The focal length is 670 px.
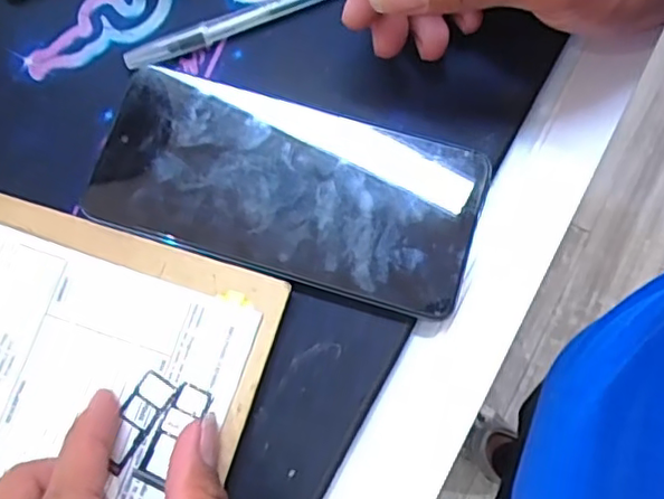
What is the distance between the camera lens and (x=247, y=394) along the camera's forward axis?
0.261m

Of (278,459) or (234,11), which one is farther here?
(234,11)

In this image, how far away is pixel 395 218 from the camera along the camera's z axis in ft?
0.901

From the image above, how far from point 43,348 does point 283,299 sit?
97mm

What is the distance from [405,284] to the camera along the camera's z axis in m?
0.269

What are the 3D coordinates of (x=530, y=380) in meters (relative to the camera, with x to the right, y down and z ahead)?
(0.380, 0.251, 1.279)

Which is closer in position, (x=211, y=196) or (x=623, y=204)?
(x=211, y=196)

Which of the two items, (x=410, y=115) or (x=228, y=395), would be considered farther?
(x=410, y=115)

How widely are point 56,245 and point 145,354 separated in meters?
0.059

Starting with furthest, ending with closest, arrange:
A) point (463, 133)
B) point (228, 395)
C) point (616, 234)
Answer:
point (616, 234), point (463, 133), point (228, 395)

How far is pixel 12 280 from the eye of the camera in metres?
0.270

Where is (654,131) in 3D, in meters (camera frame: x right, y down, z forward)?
(0.677, -0.247, 1.402)

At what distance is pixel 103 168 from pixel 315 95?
9.7cm

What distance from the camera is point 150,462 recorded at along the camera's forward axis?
10.05 inches

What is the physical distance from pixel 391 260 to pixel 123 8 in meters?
0.174

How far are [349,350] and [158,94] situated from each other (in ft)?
0.450

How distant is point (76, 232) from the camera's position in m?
0.279

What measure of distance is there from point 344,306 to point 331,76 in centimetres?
10.5

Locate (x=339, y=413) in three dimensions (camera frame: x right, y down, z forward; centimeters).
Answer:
(0.3, 6.5, 26.6)

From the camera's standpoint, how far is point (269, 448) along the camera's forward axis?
26.3cm

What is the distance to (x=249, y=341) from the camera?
0.870 ft

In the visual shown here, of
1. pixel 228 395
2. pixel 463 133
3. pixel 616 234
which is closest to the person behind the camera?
pixel 228 395

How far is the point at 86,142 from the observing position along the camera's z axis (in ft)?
0.977
